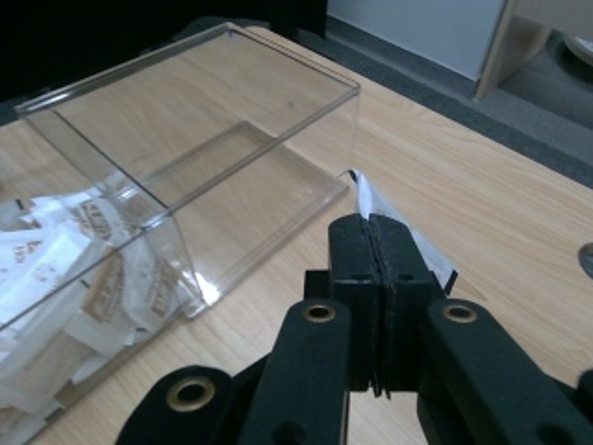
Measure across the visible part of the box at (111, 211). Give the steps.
Physical size ≈ 18.4 cm
Edge pixels: (32, 102), (187, 315)
Size in the image = √((187 − 32)² + (315 − 102)²) = 263 px
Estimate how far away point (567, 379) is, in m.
0.279
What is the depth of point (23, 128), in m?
0.434
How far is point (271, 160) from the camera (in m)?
0.268
